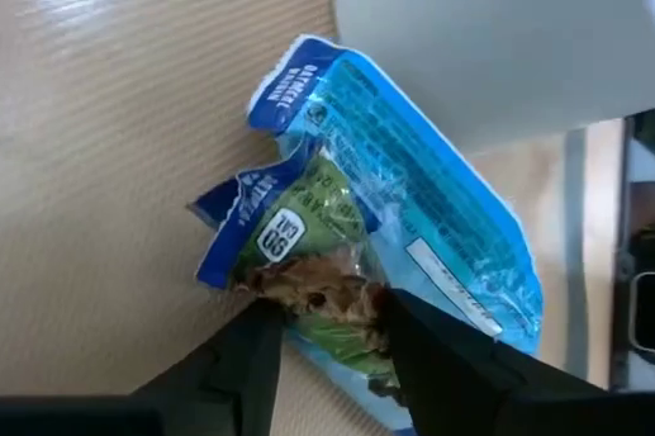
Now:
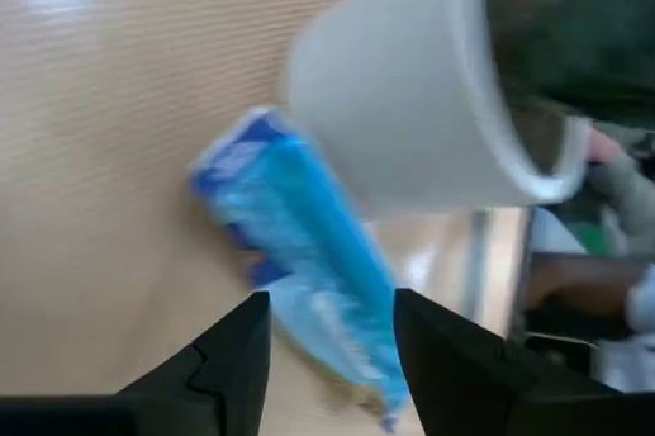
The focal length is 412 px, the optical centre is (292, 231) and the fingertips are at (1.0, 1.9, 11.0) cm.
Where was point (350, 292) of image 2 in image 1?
[452, 230]
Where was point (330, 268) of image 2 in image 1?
[423, 206]
